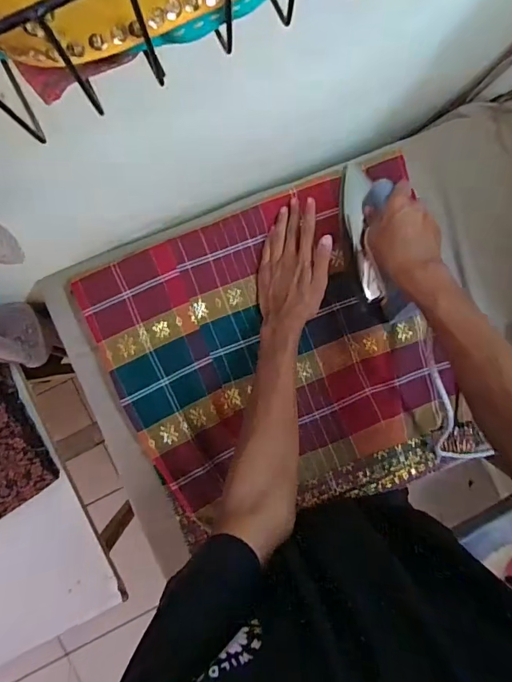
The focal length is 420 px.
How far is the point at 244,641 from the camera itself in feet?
0.94

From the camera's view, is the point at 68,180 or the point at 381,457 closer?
the point at 68,180

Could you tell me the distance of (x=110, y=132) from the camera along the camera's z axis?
0.49 meters

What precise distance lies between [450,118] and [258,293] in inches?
15.29

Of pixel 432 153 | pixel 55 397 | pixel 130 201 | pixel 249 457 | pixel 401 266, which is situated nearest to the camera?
pixel 249 457

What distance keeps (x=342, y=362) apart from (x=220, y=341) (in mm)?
175

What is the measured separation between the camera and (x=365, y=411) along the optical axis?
0.59 meters

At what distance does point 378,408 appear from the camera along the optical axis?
1.942 ft

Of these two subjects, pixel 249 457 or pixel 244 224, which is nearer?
pixel 249 457

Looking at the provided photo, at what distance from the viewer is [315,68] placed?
512 millimetres

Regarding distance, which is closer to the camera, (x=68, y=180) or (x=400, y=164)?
(x=68, y=180)

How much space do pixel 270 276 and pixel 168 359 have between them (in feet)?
0.60

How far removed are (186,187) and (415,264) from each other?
320 millimetres

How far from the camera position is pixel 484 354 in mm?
388

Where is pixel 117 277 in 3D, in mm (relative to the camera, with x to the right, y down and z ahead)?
(-185, -84, 567)

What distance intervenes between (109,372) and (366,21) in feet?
1.73

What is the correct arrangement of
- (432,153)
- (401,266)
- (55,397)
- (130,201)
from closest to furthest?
(401,266) < (130,201) < (432,153) < (55,397)

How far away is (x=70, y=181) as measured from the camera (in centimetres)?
49.1

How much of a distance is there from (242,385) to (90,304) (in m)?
0.23

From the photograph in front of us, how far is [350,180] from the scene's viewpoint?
60.1cm

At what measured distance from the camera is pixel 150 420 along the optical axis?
57.4 cm

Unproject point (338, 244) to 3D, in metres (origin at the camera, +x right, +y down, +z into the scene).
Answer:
(0.117, -0.138, 0.605)

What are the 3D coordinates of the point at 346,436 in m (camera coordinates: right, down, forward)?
(0.125, 0.133, 0.590)
